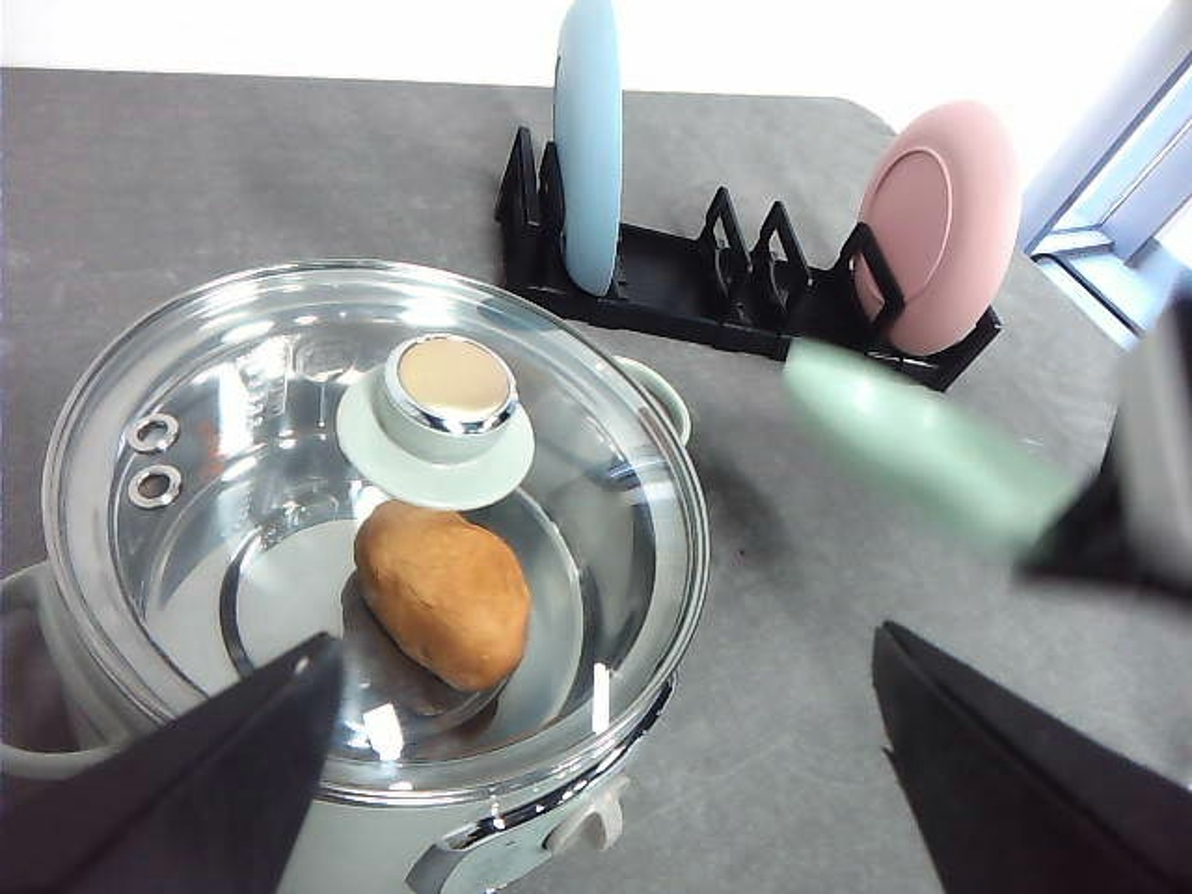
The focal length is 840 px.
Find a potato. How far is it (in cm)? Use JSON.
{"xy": [444, 585], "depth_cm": 34.7}
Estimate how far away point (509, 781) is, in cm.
27.3
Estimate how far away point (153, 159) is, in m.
0.603
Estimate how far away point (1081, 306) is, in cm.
97.4
